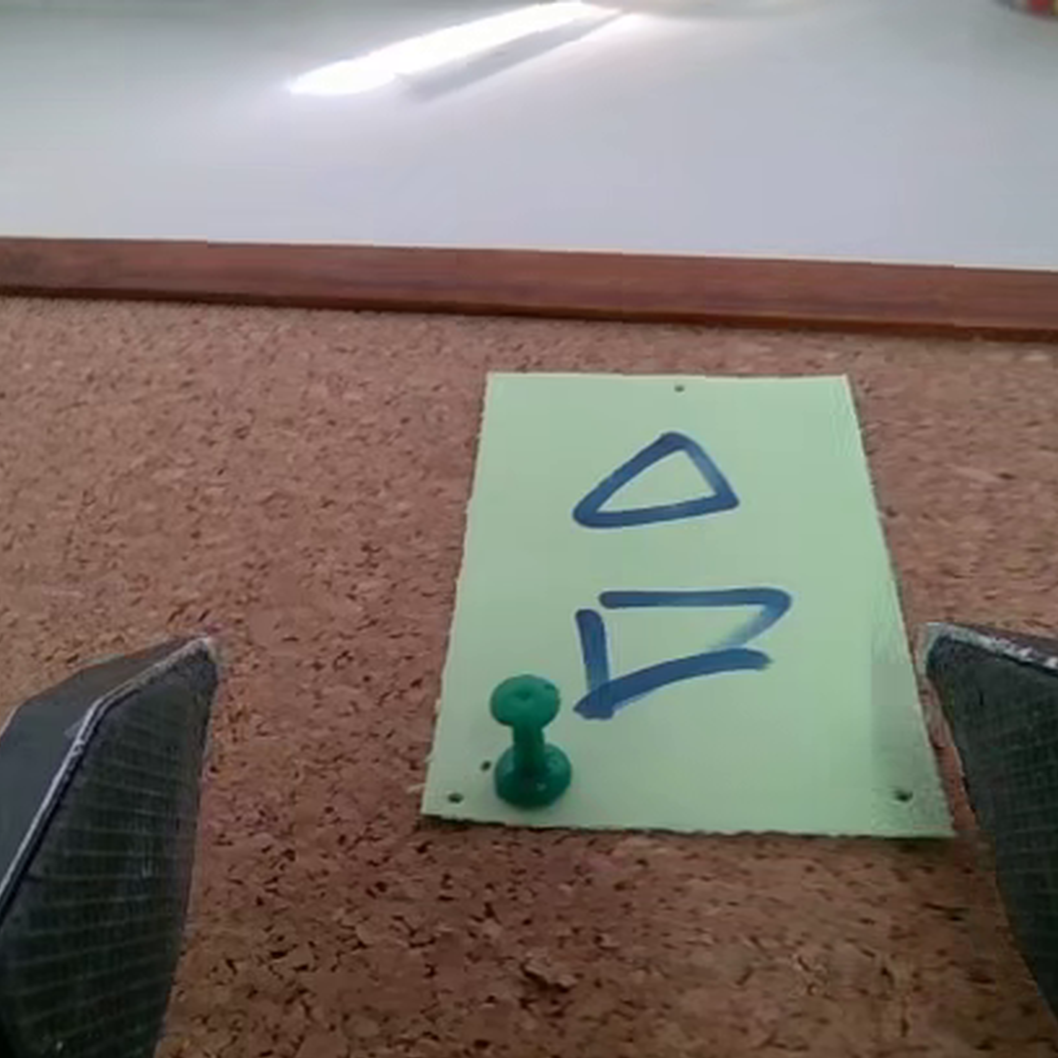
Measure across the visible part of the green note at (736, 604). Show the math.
Real span ≈ 5.7 cm
Edges: (457, 598), (897, 608)
Apparent span = sqrt((897 - 457)^2 + (608 - 598)^2) = 440 px
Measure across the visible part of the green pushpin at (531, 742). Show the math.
Real span ≈ 1.5 cm
Edges: (527, 675), (536, 807)
Apparent span = sqrt((536 - 527)^2 + (807 - 675)^2) = 132 px
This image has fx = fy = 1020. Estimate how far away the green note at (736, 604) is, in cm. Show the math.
Distance from the camera = focal length * real span / apparent span = 1020 * 5.7 / 440 = 13.2 cm
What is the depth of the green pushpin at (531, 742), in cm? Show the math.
Distance from the camera = focal length * real span / apparent span = 1020 * 1.5 / 132 = 11.6 cm
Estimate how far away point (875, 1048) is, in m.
0.095
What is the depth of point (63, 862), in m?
0.066
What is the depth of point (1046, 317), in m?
0.168
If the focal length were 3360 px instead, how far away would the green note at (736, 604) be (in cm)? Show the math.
Distance from the camera = focal length * real span / apparent span = 3360 * 5.7 / 440 = 43.5 cm
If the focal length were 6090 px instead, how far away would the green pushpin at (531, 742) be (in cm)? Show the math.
Distance from the camera = focal length * real span / apparent span = 6090 * 1.5 / 132 = 69.2 cm
